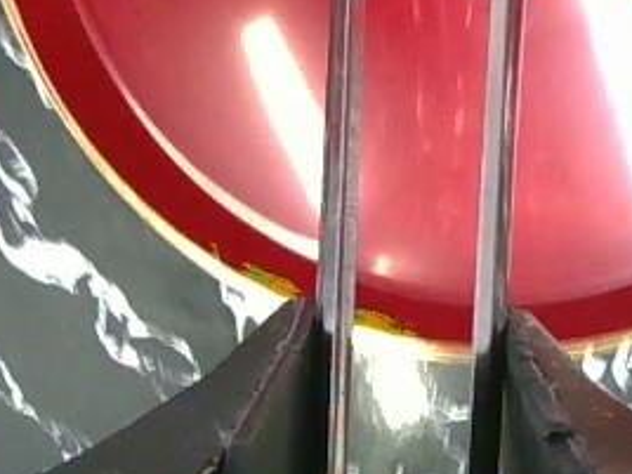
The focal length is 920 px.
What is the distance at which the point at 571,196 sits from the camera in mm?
297

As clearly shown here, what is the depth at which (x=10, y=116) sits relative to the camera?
0.320 meters

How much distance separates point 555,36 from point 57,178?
174 mm

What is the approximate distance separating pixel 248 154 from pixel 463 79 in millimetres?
75

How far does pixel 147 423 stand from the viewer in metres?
0.097

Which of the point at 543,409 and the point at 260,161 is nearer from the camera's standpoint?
the point at 543,409

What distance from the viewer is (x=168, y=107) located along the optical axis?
0.307 m

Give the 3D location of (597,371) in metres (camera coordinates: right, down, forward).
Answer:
(0.101, 0.048, 0.321)

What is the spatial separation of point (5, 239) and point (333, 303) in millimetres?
228

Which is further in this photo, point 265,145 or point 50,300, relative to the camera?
point 50,300

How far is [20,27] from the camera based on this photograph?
280mm

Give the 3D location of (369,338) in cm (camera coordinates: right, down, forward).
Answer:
(1.8, 3.3, 30.1)

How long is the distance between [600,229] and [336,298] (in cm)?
18.7

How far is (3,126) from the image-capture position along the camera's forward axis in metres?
0.321

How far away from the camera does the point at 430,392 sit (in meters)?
0.333

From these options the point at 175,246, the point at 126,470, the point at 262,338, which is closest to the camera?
the point at 126,470

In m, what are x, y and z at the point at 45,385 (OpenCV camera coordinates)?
(-0.098, 0.055, 0.354)

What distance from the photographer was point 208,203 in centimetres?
31.0

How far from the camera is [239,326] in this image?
1.099ft

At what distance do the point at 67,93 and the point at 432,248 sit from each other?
0.414 feet

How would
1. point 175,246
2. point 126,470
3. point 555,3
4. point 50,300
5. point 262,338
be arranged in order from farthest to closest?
point 50,300 > point 175,246 > point 555,3 > point 262,338 > point 126,470

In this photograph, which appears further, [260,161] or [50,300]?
[50,300]

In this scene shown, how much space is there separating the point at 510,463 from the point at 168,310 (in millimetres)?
220
